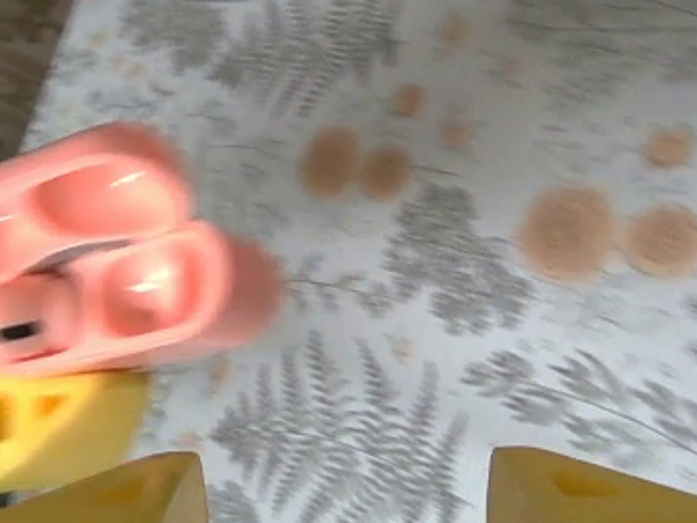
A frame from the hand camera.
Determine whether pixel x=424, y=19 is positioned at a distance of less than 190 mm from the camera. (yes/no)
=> no
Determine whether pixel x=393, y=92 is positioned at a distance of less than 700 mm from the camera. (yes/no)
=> yes
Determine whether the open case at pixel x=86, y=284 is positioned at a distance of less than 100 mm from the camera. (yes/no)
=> no
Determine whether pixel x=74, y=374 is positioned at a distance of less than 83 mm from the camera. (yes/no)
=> no
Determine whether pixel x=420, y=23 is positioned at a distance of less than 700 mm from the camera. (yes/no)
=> yes
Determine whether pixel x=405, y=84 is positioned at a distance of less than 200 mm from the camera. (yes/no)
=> no
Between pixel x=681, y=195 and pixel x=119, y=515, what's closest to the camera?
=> Pixel x=119, y=515 is nearer the lens.
